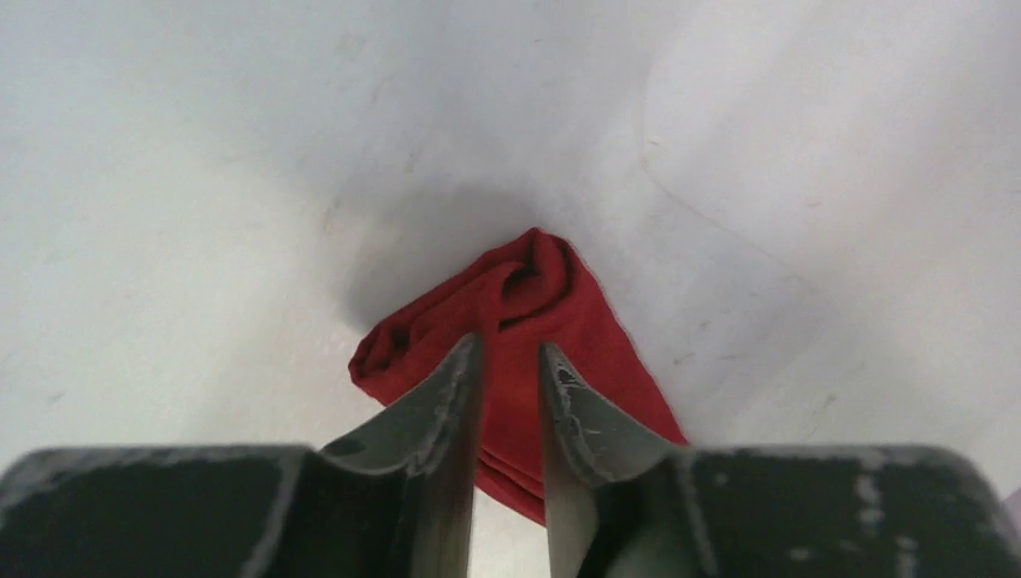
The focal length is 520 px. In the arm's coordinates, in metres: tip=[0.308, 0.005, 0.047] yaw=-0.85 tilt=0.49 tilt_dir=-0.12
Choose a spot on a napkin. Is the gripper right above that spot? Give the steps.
Napkin: pixel (543, 277)
Going straight down, the gripper lands at: (483, 313)
Offset right in the image ≈ 0.024 m
Offset up in the image ≈ 0.004 m
Image right, in the arm's axes = (cos(yaw), sin(yaw)) = (cos(-0.85), sin(-0.85)) = (0.660, -0.751)
Image up, in the arm's axes = (-sin(yaw), cos(yaw)) = (0.751, 0.660)
Move = offset right · image right + offset up · image up = 0.024 · (0.660, -0.751) + 0.004 · (0.751, 0.660) = (0.019, -0.015) m
Target = tip + move = (0.308, 0.005) + (0.019, -0.015) = (0.327, -0.010) m
Length of the move = √(0.019² + (-0.015)²) = 0.024 m
Lined up (within 0.02 m)? 0.024 ≥ 0.02, so no
